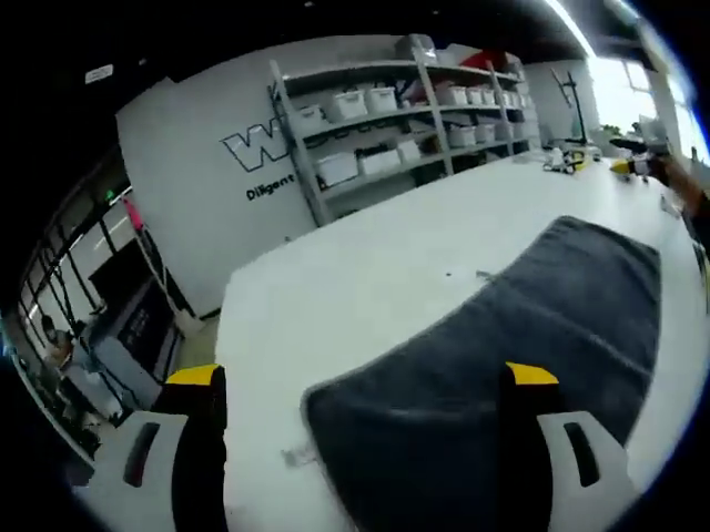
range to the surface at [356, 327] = 0.373 m.
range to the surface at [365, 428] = 0.215 m.
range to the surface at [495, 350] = 0.246 m.
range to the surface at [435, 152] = 2.663 m.
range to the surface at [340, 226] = 0.846 m.
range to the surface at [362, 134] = 2.499 m.
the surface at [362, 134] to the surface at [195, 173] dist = 1.923 m.
